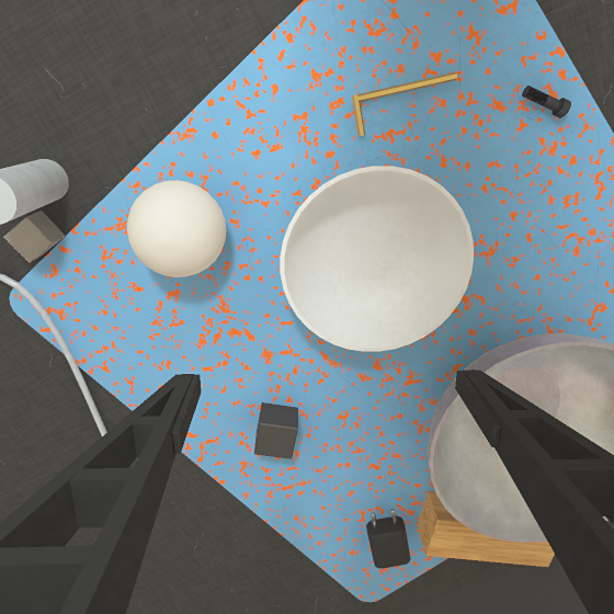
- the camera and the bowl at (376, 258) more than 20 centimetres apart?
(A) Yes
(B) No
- (A) Yes
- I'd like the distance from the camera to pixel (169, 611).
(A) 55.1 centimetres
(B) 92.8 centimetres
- (A) 55.1 centimetres
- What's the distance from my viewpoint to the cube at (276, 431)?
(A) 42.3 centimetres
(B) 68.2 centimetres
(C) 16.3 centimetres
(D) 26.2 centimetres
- (A) 42.3 centimetres
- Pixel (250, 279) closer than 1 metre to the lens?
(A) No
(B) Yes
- (B) Yes
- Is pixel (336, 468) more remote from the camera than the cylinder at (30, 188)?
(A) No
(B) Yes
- (B) Yes
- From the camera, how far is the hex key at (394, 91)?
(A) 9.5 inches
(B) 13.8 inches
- (B) 13.8 inches
